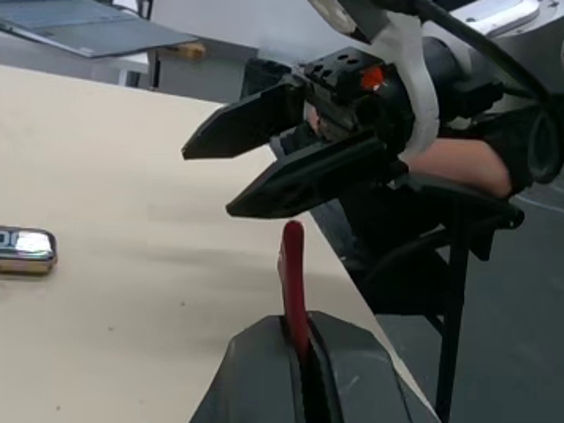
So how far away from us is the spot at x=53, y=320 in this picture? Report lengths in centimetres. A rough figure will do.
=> 28 cm
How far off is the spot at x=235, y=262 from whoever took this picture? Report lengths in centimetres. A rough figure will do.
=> 37 cm
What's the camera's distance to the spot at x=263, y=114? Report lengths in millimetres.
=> 364 mm
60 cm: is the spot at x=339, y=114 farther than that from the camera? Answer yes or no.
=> No
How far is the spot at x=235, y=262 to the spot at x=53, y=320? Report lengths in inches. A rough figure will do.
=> 5 in
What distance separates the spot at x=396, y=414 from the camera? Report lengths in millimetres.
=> 68 mm
